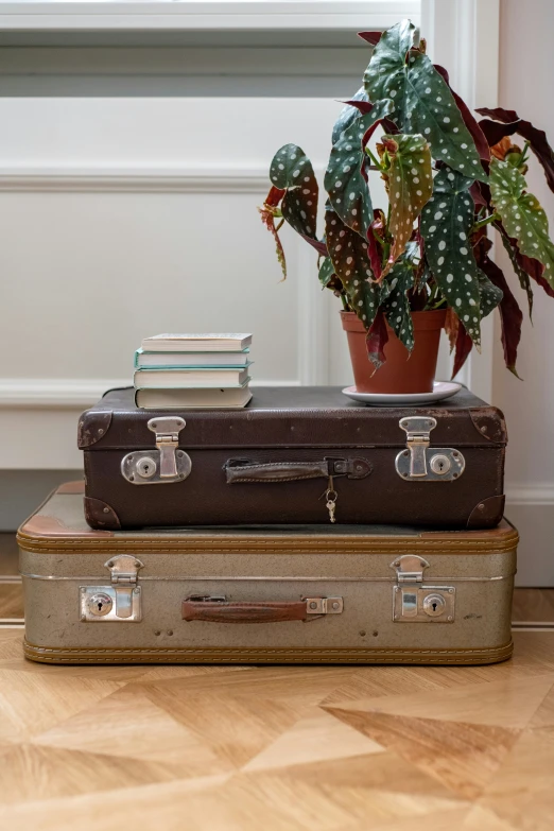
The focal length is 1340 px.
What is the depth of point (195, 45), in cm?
252.1
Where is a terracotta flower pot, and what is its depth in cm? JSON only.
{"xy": [397, 356], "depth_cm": 197.3}
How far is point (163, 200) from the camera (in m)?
2.365
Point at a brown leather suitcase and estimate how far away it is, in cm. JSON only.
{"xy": [295, 463], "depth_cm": 191.0}
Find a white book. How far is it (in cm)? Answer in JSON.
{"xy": [190, 378], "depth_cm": 193.3}
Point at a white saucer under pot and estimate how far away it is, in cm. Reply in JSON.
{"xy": [404, 398], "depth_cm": 196.4}
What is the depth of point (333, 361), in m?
2.406
